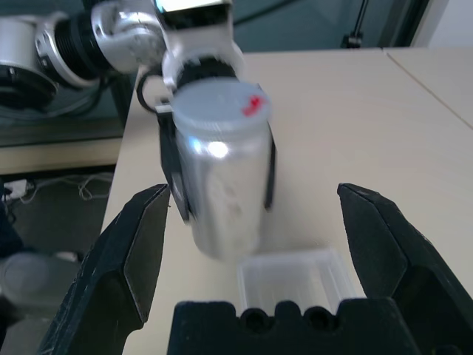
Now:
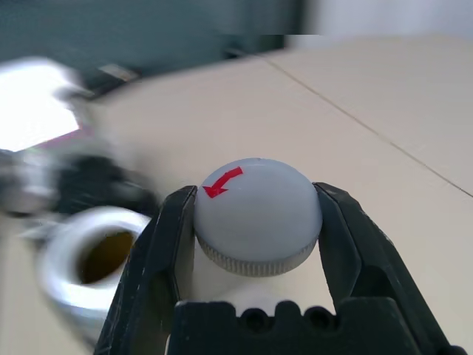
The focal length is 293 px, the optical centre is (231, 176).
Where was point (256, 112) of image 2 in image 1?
[361, 98]
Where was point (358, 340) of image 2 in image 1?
on the gripper
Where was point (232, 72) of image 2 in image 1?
[344, 57]
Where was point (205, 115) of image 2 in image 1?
[307, 91]
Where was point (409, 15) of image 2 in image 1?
out of view
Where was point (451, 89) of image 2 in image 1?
out of view
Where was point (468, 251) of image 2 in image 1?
out of view
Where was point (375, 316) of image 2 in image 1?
on the gripper
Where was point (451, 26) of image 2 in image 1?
out of view
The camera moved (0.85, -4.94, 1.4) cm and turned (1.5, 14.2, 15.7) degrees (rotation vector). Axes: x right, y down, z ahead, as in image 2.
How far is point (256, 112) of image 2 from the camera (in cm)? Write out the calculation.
Same point in image 1: (361, 98)
Lens distortion: small
With the camera's turn undone = (361, 98) rotated by (-1.5, -14.2, -15.7) degrees = (259, 90)
Shift in y = 90 - 112 = -22 px
Pixels from centre = 90 - 176 = -86 px
Depth = (focal length * move down - pixels from centre * move ahead) / shift = (293 * (-4.94) - (-86) * 1.4) / (-22) = (-1447.42 - (-120.4)) / (-22) = -1327.02 / (-22) = 60.3 cm
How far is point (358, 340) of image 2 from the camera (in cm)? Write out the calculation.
Same point in image 1: it moves with the camera, so can't triangulate
Estimated depth: about 5.6 cm
